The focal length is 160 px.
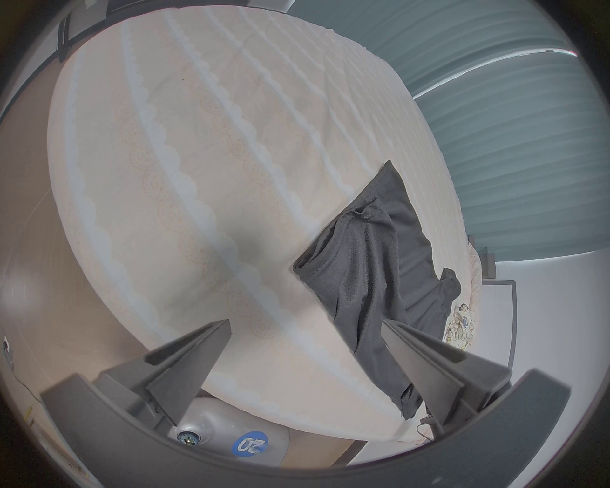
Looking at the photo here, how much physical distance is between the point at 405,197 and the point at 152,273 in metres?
0.370

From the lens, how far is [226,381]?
10.5 cm

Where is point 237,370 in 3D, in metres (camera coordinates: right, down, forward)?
(-0.055, 0.105, 0.110)

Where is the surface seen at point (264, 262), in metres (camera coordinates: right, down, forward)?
(-0.034, 0.016, 0.135)

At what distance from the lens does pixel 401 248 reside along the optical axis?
25.5 cm

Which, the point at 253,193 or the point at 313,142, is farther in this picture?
the point at 313,142

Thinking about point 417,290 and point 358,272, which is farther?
point 417,290

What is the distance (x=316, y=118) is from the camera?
18.8cm

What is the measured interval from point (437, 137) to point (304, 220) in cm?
160.0

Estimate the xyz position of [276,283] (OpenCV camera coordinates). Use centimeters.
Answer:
(-2.4, 3.4, 13.8)

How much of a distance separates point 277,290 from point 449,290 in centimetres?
54.4

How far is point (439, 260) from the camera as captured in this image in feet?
1.367

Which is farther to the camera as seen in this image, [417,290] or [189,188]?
[417,290]

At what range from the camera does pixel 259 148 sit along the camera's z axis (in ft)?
0.465

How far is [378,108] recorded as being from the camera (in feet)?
1.044

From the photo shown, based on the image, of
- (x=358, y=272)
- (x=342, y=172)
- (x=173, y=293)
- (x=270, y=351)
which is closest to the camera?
(x=173, y=293)

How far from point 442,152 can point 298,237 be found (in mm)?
1637

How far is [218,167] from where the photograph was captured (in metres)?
0.121

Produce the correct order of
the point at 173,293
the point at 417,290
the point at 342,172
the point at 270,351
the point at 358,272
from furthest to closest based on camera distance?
the point at 417,290
the point at 342,172
the point at 358,272
the point at 270,351
the point at 173,293

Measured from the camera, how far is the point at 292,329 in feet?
0.463

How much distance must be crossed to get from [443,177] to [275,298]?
1006 mm

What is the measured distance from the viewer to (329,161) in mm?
191

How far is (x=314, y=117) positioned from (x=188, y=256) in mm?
219
